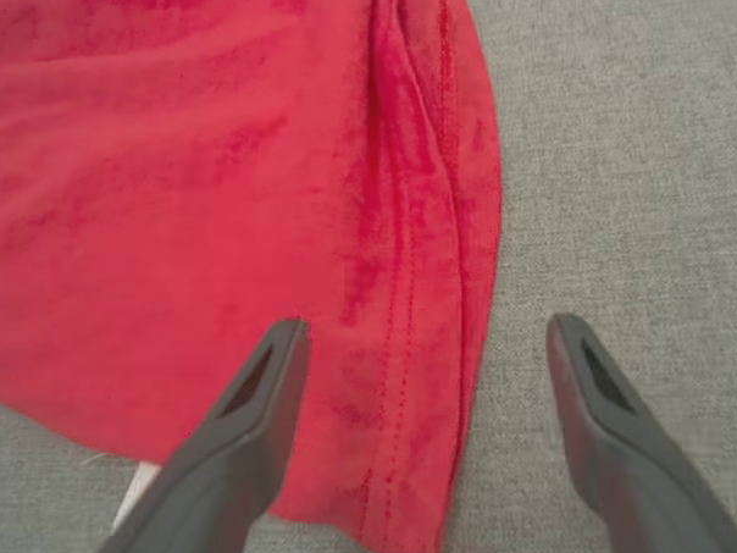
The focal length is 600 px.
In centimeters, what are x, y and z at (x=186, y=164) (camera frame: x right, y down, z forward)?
(-5.3, -3.3, 18.9)

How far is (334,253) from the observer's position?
15.4cm

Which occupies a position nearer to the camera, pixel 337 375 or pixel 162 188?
pixel 337 375

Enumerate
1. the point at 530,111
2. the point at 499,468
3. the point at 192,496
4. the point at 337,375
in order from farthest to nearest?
1. the point at 530,111
2. the point at 337,375
3. the point at 499,468
4. the point at 192,496

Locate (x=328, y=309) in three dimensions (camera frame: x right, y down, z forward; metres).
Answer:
(-0.009, 0.008, 0.148)

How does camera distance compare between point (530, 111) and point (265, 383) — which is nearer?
point (265, 383)

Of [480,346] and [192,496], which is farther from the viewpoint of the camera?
[480,346]

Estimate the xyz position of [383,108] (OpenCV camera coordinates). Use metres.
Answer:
(0.005, -0.049, 0.178)

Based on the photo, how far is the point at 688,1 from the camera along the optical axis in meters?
0.186

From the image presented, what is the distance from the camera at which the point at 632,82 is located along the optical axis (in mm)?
170

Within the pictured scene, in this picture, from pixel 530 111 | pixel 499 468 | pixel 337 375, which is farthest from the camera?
pixel 530 111

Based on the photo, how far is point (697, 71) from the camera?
16.5 centimetres

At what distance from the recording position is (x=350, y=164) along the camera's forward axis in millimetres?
165

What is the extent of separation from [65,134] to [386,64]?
10.9 centimetres

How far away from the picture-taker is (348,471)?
130mm

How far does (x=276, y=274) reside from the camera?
0.159 metres

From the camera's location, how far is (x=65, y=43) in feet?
0.771

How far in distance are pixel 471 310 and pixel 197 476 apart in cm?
8.0

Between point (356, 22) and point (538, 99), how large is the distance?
59 millimetres

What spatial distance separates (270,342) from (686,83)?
0.139 metres

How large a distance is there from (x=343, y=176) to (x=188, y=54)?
0.089 meters

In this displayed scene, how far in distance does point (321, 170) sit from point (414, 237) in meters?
0.033

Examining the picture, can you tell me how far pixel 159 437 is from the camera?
0.149 m
